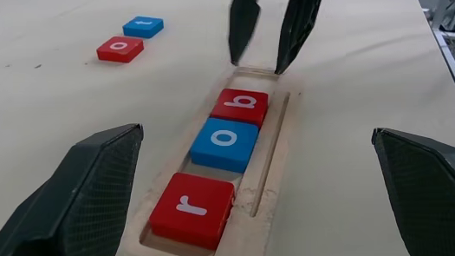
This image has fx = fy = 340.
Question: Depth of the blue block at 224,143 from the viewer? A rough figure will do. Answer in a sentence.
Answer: The range from the camera to the blue block at 224,143 is 20 cm.

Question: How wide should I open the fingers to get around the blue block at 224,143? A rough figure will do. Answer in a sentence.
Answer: The physical width of the blue block at 224,143 comes out to 3 cm.

